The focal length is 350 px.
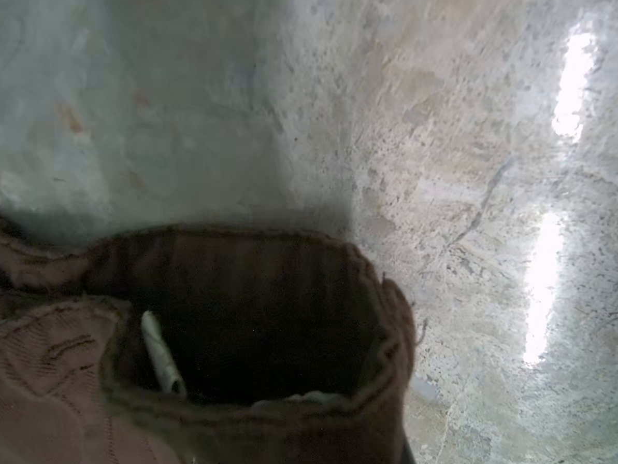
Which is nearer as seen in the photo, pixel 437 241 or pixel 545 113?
pixel 545 113

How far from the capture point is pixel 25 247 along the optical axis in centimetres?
16.0

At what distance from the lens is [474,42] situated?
0.288 ft

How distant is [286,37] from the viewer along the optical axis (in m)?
0.102

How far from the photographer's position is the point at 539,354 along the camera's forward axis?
122 mm

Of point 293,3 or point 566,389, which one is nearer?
point 293,3

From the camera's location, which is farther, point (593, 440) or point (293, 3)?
point (593, 440)

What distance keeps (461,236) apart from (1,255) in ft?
0.591

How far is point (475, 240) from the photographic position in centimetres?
11.0

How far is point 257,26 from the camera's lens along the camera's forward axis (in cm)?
10.3

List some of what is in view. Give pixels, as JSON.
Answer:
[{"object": "waistband", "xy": [263, 407]}]

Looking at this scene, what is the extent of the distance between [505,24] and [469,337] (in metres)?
0.100

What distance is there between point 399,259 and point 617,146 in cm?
7.3

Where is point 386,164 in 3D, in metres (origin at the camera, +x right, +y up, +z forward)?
(0.025, 0.020, 0.109)

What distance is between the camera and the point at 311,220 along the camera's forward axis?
125 millimetres

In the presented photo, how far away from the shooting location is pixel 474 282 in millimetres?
117

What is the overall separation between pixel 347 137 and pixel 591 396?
0.444ft

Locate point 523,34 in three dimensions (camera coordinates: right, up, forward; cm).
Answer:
(5.7, 4.9, 8.4)
